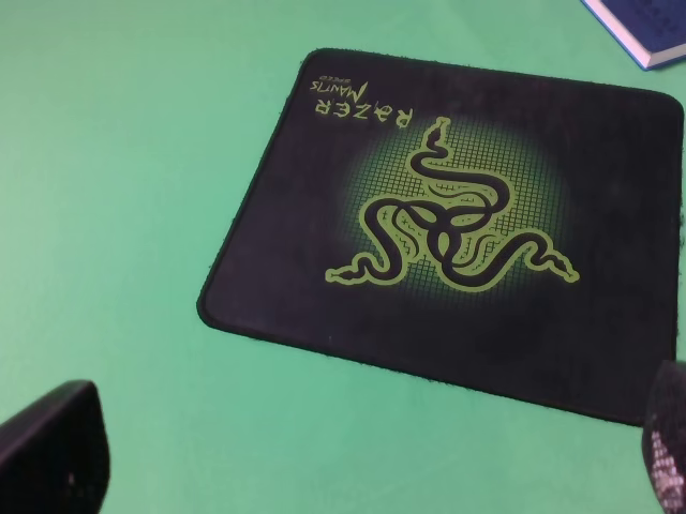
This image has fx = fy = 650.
Query: Distance of the notebook at 647,21 from the lens? Answer in a sentence.
Result: The z-distance from the camera to the notebook at 647,21 is 49.6 cm.
Query: Checking: how far is the notebook at 647,21 from point 600,91? Answer in a sentence.
Result: The distance of the notebook at 647,21 from point 600,91 is about 7.9 cm.
Query: How far is point 302,332 from me, looking through this camera? Answer in a sentence.
Result: The distance from the camera to point 302,332 comes out to 38.6 cm.
Query: Would you say point 459,157 lies more than 30 cm from where the camera is? (yes/no)
Result: Yes
